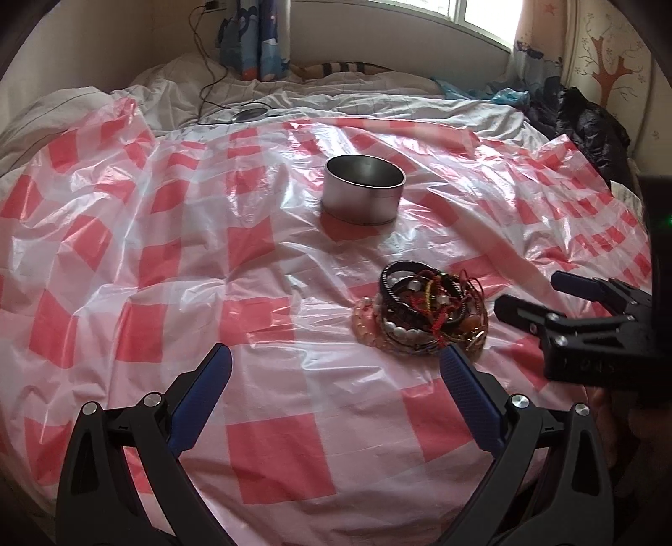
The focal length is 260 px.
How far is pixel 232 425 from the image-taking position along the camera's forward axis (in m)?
0.129

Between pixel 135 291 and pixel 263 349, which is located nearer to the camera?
pixel 263 349

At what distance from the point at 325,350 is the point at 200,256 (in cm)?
16.5

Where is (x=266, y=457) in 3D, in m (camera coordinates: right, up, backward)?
(-0.039, -0.106, -0.118)

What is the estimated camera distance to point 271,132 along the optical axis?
450 millimetres

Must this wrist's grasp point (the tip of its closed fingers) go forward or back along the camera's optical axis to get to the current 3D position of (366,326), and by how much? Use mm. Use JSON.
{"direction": "forward", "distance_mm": 72}

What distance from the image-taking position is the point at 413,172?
346 mm

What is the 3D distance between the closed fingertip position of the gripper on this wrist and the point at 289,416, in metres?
0.058

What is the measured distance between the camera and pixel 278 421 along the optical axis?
0.134 metres

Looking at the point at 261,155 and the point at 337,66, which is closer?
the point at 261,155

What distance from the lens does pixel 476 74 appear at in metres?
0.893

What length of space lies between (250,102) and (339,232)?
1.913 feet

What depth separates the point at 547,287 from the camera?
7.98 inches

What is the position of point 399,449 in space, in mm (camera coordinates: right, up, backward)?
(40, -107, -127)

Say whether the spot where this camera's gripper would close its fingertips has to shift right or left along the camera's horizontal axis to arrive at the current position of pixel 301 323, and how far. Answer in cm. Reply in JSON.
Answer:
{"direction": "left", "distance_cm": 2.5}

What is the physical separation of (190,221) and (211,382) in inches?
9.35

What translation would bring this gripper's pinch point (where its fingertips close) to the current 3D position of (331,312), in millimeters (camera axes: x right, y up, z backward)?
(-2, 3, -81)

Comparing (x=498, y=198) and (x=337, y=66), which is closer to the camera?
(x=498, y=198)

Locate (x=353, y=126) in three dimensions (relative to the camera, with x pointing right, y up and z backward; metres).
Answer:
(0.042, 0.312, -0.488)

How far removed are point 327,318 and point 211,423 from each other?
0.391 feet

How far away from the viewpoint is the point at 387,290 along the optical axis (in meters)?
0.197

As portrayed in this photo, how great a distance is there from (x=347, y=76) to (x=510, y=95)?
75.5 cm

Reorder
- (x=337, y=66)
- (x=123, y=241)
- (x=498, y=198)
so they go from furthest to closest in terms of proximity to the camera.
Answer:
(x=337, y=66)
(x=498, y=198)
(x=123, y=241)

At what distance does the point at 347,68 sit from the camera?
82.7 cm

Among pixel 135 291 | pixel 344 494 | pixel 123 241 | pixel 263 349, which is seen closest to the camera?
pixel 344 494

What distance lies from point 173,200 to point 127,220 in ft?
0.230

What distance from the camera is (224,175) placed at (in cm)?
32.1
